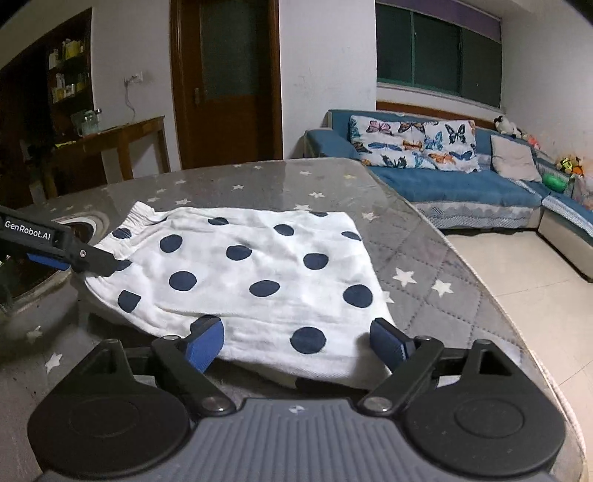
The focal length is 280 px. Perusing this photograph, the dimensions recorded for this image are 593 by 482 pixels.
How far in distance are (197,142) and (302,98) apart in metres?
1.00

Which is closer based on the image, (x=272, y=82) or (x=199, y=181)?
(x=199, y=181)

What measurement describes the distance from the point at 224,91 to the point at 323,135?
1.11 meters

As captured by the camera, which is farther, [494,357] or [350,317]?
[350,317]

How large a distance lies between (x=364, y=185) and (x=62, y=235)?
421mm

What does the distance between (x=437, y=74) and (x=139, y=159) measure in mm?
3213

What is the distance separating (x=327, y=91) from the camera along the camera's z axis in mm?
1868

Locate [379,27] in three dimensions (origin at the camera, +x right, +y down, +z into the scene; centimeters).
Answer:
(86.7, -239.7, 201.1)

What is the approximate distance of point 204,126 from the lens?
2132 millimetres

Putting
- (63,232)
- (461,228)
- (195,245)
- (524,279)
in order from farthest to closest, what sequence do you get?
1. (461,228)
2. (524,279)
3. (195,245)
4. (63,232)

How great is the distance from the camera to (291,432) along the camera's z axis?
0.05m

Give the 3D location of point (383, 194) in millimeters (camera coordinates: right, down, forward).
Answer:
(133, -96, 400)

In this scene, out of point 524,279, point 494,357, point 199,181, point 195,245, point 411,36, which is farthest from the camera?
point 411,36

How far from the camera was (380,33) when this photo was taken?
2.06 meters

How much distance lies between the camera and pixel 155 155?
6.626 feet

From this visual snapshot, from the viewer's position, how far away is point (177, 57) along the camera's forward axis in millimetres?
1584

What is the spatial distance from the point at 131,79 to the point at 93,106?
44.4 centimetres

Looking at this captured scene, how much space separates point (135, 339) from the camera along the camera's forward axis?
0.570 feet

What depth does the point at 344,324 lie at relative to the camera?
0.15m

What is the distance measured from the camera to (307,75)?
5.874ft

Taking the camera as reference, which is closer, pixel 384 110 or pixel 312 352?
pixel 312 352

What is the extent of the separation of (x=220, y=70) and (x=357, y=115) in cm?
124.5

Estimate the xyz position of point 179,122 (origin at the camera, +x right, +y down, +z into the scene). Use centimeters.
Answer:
(-95.9, -110.5, 191.0)
